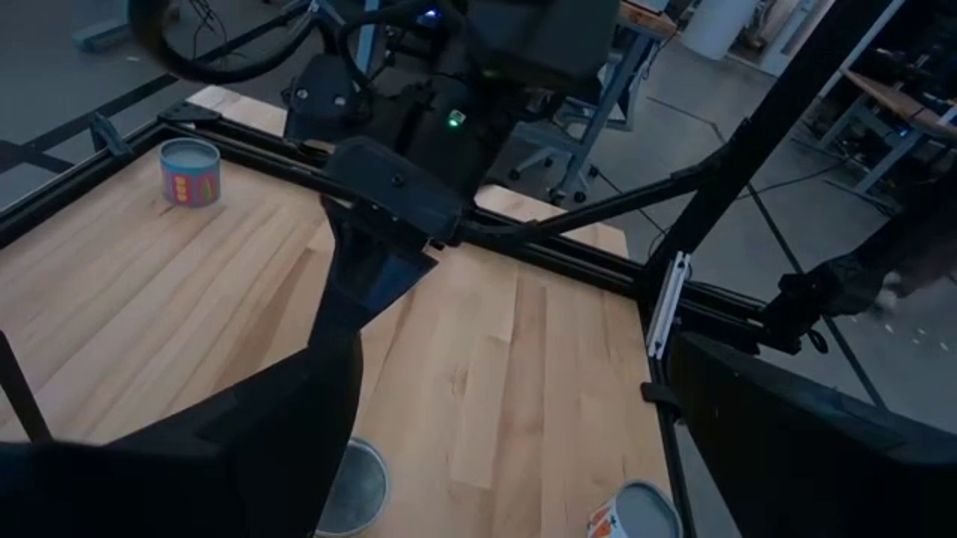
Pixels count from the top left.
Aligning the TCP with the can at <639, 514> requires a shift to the right.
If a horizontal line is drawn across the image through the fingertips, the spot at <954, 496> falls below it.
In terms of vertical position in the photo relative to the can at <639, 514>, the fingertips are further up.
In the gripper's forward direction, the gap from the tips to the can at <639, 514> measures 23.4 centimeters.
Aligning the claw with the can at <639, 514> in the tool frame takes 12.9 centimeters to the right and 29.4 centimeters down.
